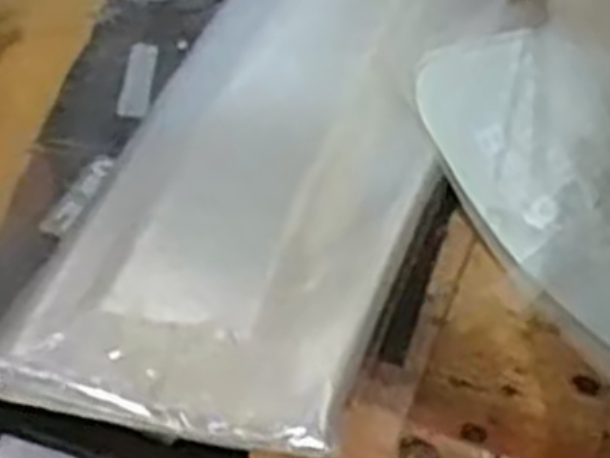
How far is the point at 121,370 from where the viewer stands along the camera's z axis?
52.7cm

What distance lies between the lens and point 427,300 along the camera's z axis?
22.95 inches

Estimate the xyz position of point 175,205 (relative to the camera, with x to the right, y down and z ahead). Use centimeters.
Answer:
(-5.9, -1.1, 60.1)

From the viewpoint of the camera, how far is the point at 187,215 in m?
0.59

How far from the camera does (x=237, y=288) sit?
0.55 meters

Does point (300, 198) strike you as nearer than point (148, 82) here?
Yes

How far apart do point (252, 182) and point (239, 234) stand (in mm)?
34

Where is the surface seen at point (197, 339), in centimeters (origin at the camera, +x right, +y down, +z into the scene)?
(-4.4, 4.5, 52.5)

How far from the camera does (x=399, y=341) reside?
558mm

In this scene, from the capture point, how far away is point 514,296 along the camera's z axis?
58.2cm

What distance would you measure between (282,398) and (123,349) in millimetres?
69

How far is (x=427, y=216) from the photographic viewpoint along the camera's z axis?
1.936ft

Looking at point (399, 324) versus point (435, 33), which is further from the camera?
point (435, 33)

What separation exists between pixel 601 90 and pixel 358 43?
5.37 inches

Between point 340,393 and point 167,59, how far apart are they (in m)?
0.26

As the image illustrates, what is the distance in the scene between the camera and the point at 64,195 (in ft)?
2.08

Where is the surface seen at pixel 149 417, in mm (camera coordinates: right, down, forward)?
(-63, 77, 522)

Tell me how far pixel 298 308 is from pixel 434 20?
0.694 feet

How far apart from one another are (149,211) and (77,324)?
0.243 feet

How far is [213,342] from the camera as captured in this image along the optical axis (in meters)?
0.53

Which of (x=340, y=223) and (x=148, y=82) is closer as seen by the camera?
(x=340, y=223)
